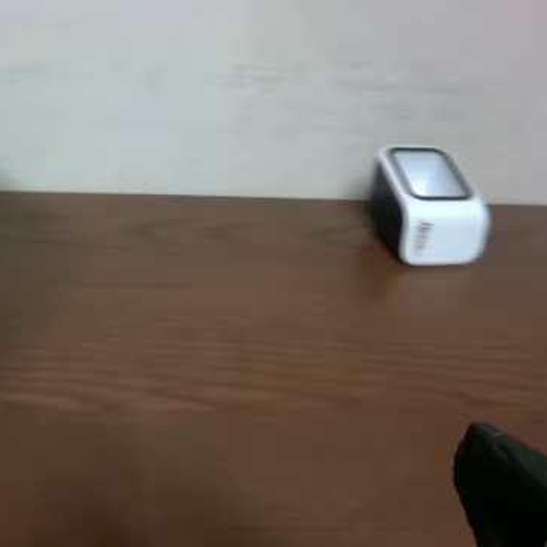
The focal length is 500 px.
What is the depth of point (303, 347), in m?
0.374
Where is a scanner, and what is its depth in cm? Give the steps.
Pixel: (429, 205)
Opposite edges: (366, 206), (488, 206)
Size in the image = 488 - 366 = 122 px
Real size ≈ 11.9 cm
Depth = focal length × real size / size in the image = 500 × 11.9 / 122 = 48.8 cm
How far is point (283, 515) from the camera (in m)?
0.259
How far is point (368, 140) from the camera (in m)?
0.570
